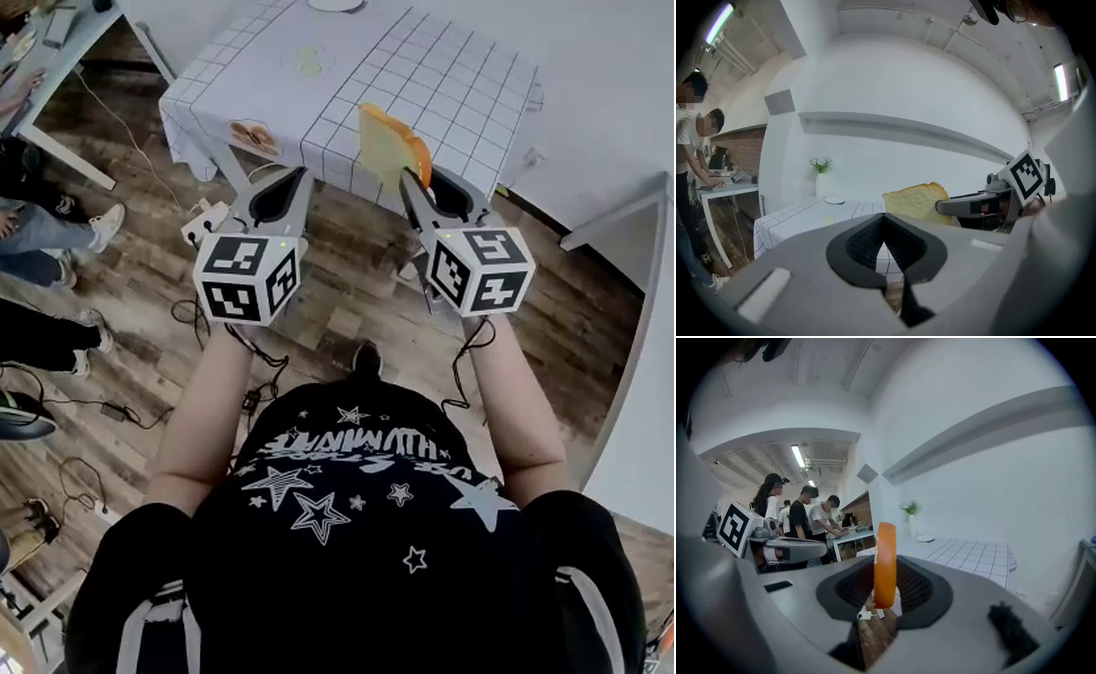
Given the slice at (917, 202) and the plant at (819, 176), return the one closer to the camera.
Answer: slice
Could you check if point (946, 206) is closer to the camera than 30 cm? (Y/N)
Answer: Y
please estimate depth for point (797, 149)
Measure in cm. Leave out the unit.
Answer: 73.5
Camera-to-point (809, 156) range? Measure in cm. Leave out the unit.
Answer: 79.8
Can you tell how far point (956, 153) is from the camera? Measure in cm. Leave out the unit.
Answer: 95.8
I want to know how far point (945, 241) is from the camera. Measure in cm. Leave out the unit.
Answer: 4.9
Tell me the distance from the viewpoint to point (810, 218). Measure in cm. Leave out the unit.
Answer: 41.2
If I'm looking through this camera, how far away is point (824, 159)? Measure in cm. Leave out the unit.
Answer: 72.0
